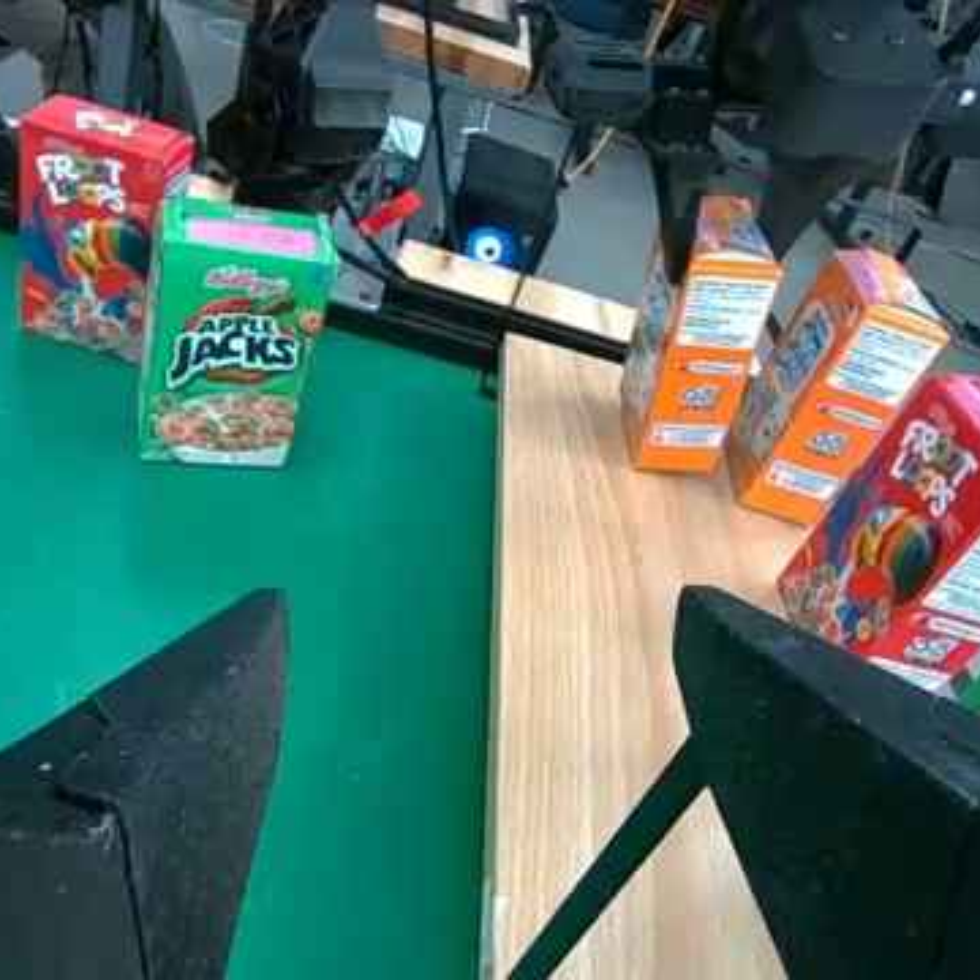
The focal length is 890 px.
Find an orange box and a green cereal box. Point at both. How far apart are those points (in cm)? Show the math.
Orange box: pixel (864, 338), depth: about 40.2 cm
Green cereal box: pixel (246, 259), depth: about 37.5 cm
Offset in the image plane: about 27.6 cm
Depth offset = 40.2 - 37.5 = 2.7 cm
Total distance = sqrt(offset in the image plane^2 + depth offset^2) = sqrt(27.6^2 + 2.7^2) = 27.7 cm
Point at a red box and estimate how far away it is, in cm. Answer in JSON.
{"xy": [965, 513], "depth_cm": 31.7}
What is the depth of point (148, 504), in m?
0.413
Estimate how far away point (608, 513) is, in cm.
43.0
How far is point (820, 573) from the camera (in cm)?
38.7
